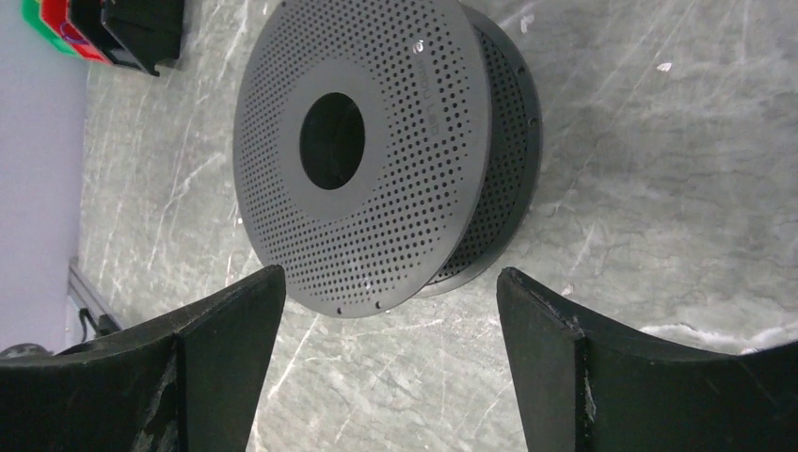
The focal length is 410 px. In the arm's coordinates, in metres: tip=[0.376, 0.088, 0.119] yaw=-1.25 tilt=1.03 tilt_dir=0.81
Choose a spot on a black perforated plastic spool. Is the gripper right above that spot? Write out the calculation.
Black perforated plastic spool: at (514, 167)
Spot straight below the gripper: (454, 264)
Offset right in the image ≈ 0.007 m
Offset up in the image ≈ 0.048 m
Image right, in the arm's axes = (cos(yaw), sin(yaw)) = (cos(-1.25), sin(-1.25)) = (0.315, -0.949)
Image up, in the arm's axes = (-sin(yaw), cos(yaw)) = (0.949, 0.315)
Move = offset right * image right + offset up * image up = 0.007 * (0.315, -0.949) + 0.048 * (0.949, 0.315) = (0.048, 0.008) m
New position = tip + move = (0.376, 0.088) + (0.048, 0.008) = (0.424, 0.096) m
Distance to move = sqrt(0.048^2 + 0.008^2) = 0.049 m
Lined up (within 0.02 m)? 0.049 >= 0.02, so no
